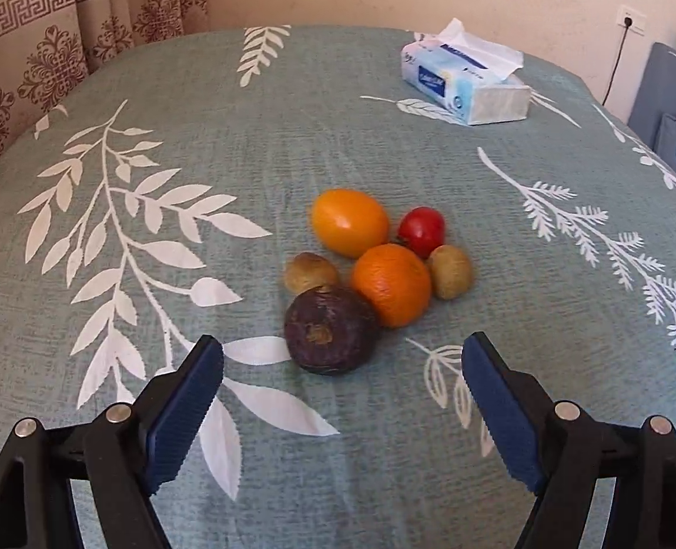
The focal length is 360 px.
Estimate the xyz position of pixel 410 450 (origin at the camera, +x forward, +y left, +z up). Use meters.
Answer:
(0.141, -0.030, -0.076)

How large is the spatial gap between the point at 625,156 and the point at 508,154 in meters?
0.194

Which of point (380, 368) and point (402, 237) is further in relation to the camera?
point (402, 237)

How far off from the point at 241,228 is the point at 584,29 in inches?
56.39

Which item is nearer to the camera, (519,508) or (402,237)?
(519,508)

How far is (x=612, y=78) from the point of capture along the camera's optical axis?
3.237 ft

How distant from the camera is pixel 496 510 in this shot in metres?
0.120

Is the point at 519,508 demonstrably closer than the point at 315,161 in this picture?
Yes

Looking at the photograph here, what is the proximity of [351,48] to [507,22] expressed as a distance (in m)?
0.905

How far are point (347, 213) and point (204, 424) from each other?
12.7 cm

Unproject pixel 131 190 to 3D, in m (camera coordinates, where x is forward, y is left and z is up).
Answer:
(0.233, 0.154, 0.059)

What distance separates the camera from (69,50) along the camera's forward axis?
0.342 meters

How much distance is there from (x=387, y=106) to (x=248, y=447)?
0.312 metres

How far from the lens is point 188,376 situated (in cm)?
9.1

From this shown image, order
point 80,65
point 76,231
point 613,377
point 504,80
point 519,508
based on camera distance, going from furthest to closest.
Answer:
point 80,65 > point 504,80 > point 76,231 > point 613,377 > point 519,508

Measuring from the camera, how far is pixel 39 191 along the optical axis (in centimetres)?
21.9

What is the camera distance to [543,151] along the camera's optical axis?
0.966 ft

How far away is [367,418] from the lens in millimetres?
150

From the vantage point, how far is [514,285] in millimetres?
199

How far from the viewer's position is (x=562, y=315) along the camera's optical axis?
18.5 centimetres

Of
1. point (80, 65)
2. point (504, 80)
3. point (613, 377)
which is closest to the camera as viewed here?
point (613, 377)

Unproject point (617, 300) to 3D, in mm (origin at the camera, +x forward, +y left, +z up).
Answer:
(191, -188, -22)

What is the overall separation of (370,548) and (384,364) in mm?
87
